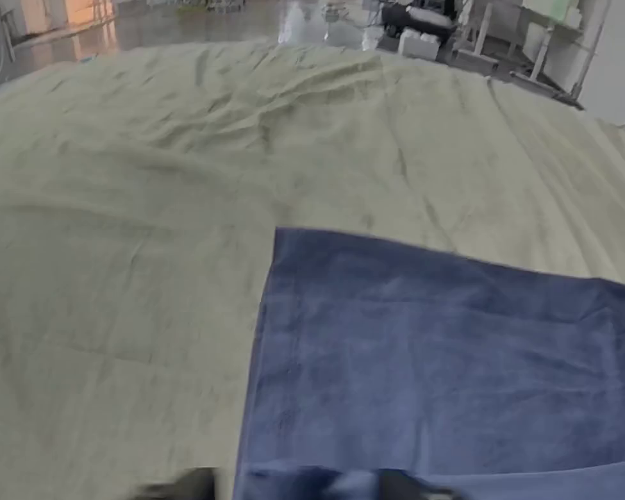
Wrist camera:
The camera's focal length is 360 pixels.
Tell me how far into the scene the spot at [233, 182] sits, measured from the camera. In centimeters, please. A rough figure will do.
about 30cm
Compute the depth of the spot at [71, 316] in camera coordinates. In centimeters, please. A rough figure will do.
about 19cm
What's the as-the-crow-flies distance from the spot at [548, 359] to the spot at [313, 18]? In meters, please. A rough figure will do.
about 4.86m
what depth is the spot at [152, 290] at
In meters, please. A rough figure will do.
about 0.21m
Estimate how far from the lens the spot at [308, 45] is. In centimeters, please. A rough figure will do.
about 71cm
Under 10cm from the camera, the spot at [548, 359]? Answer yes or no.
no
